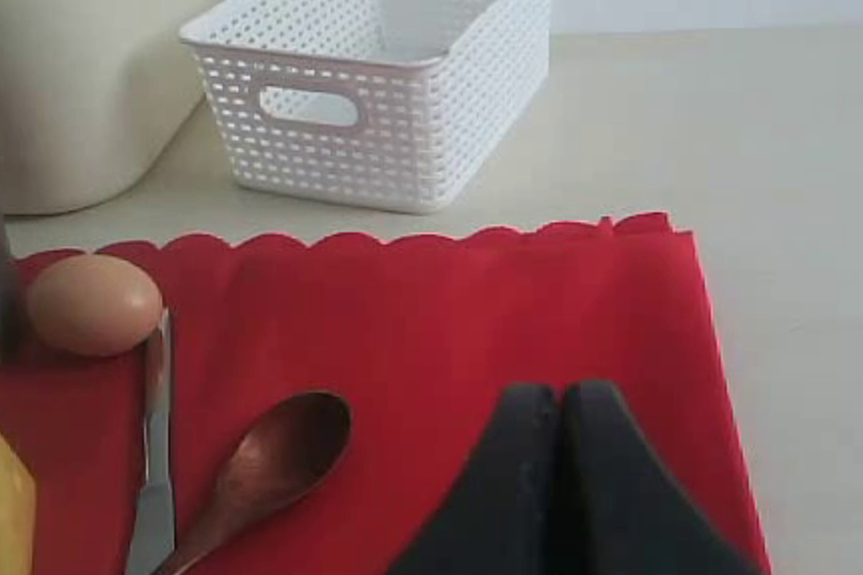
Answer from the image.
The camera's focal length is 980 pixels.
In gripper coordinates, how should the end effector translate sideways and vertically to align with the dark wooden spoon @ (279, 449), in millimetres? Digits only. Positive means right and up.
(-96, -144)
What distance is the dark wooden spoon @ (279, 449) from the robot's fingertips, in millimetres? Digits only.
268
